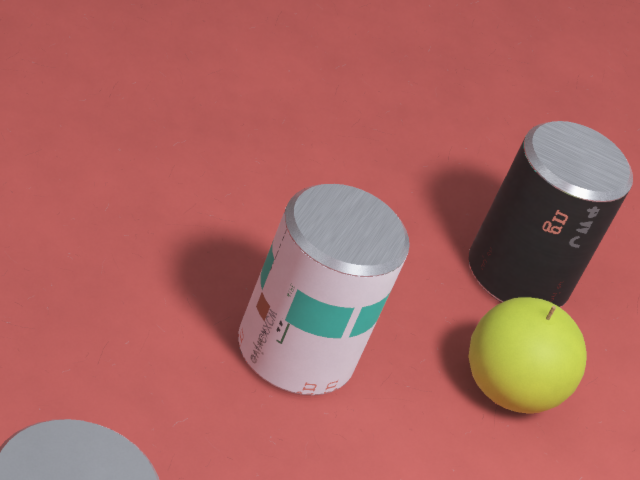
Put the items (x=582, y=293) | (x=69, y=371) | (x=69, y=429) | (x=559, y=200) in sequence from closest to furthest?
(x=69, y=429) < (x=69, y=371) < (x=559, y=200) < (x=582, y=293)

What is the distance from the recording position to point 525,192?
1082 mm

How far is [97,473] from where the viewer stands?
0.742 m

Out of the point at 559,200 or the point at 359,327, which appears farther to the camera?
the point at 559,200

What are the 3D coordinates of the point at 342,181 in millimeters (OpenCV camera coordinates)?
(15, -40, 1177)

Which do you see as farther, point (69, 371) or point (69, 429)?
point (69, 371)

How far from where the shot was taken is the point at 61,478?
2.411 ft

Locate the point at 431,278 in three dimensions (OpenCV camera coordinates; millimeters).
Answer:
(73, 25, 1132)

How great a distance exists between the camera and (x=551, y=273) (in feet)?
3.633

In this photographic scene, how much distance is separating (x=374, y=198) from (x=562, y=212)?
0.466 feet

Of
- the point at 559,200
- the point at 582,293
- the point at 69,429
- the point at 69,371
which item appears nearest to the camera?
the point at 69,429

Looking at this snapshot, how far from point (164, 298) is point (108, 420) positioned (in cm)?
10.8

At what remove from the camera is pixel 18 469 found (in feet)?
2.400

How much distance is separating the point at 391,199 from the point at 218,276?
162mm

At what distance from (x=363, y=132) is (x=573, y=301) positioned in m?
0.194

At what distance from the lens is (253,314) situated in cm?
100.7

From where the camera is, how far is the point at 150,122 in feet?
3.811

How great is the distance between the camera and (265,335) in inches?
39.35

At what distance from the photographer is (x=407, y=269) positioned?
1.131 m

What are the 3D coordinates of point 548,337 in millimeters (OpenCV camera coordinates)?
(136, 58, 1025)

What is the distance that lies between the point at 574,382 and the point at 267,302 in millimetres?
196

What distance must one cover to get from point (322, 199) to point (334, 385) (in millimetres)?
116

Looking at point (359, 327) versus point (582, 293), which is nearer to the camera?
point (359, 327)
